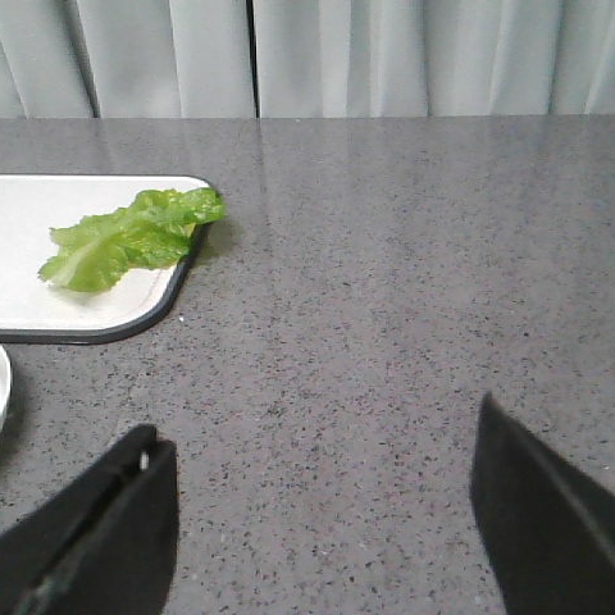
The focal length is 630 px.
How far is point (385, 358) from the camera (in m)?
0.384
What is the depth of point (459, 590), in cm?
26.1
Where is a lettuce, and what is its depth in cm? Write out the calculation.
Position in the image: (146, 236)
Endpoints: (40, 276), (221, 201)
Size in pixels = sqrt((221 - 40)^2 + (276 - 201)^2) = 196 px
Actual size: about 14.6 cm
Distance = focal length * actual size / size in pixels = 630 * 14.6 / 196 = 46.9 cm
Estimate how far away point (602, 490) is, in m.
0.086
